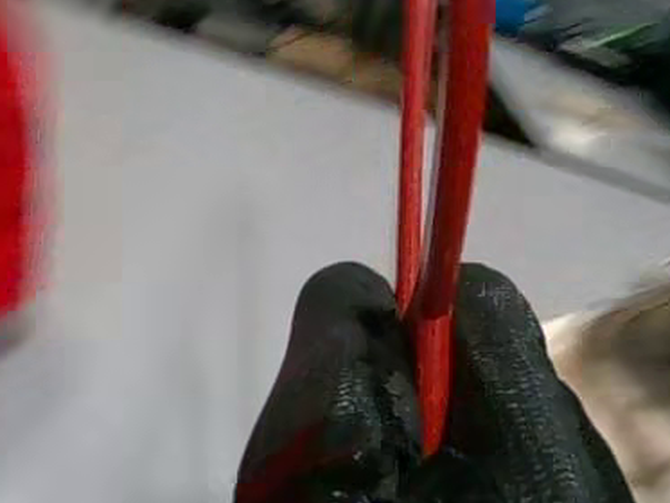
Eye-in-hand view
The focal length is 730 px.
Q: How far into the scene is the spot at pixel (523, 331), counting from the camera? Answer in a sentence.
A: I'd estimate 7.3 cm.
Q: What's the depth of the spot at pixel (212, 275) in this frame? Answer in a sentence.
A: I'd say 37.3 cm.
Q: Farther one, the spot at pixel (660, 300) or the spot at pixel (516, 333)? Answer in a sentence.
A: It would be the spot at pixel (660, 300).
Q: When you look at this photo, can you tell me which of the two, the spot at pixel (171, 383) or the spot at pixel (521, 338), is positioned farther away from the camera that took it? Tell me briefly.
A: Farther: the spot at pixel (171, 383)
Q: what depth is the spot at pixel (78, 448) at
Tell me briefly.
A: 25.7 cm or so.
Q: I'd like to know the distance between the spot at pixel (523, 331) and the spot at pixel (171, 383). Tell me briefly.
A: Around 24.4 cm, point to point.
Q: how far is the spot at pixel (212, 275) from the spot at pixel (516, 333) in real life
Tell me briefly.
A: Just about 31.1 cm.
